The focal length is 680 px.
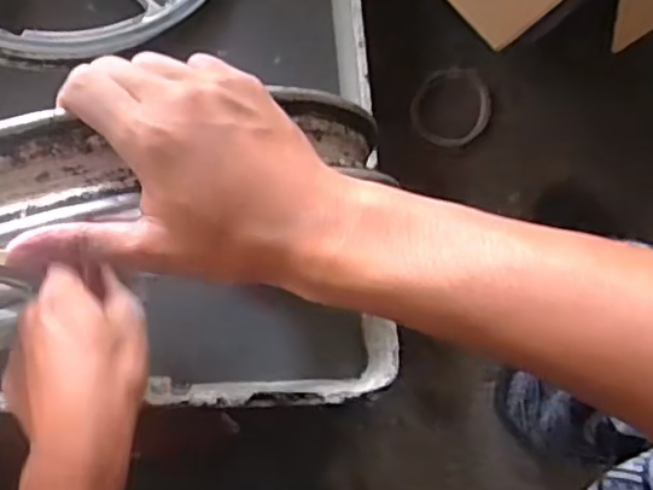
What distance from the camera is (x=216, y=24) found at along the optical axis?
0.71 m

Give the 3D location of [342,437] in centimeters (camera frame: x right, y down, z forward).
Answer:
(0.7, 18.7, 71.9)

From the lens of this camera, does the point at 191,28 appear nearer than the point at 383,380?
No

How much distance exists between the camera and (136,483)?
26.80 inches

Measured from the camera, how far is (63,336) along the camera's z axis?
355 mm

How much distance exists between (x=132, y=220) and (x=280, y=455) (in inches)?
19.12

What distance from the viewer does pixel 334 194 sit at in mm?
283

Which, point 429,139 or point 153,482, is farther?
point 429,139

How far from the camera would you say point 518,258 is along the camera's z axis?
10.13 inches

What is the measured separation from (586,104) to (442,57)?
14.8 cm

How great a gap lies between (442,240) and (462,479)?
52.7cm

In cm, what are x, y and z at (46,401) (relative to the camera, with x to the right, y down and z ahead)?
(-14.6, 8.1, 34.4)

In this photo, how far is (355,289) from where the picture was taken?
27.1 centimetres

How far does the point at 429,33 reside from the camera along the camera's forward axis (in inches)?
30.12

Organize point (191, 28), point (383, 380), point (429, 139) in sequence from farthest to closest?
1. point (429, 139)
2. point (191, 28)
3. point (383, 380)

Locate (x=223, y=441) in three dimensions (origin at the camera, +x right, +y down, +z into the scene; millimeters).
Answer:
(-109, 195, 708)

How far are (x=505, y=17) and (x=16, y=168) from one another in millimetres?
511

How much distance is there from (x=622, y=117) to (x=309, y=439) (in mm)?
433

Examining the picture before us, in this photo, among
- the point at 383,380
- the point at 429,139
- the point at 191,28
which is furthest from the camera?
the point at 429,139

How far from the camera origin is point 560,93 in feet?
2.43

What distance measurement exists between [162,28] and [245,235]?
0.47 meters

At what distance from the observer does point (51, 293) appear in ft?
1.21
